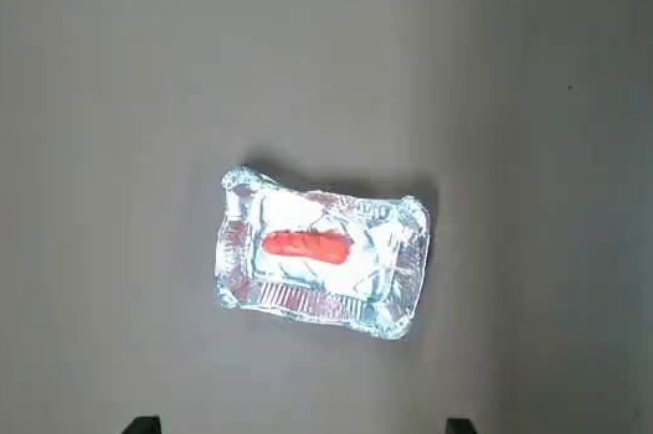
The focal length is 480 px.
I'm curious, is the crinkled silver foil pan located at (386, 313) narrower than 0.1 m? Answer yes or no.
no
what's the camera-frame offset from the red-orange stubby sausage located at (307, 247) to the crinkled silver foil pan located at (386, 313) (left/right, up/down, forward/back)? Use m.
0.09 m to the right, 0.07 m down and 0.00 m forward
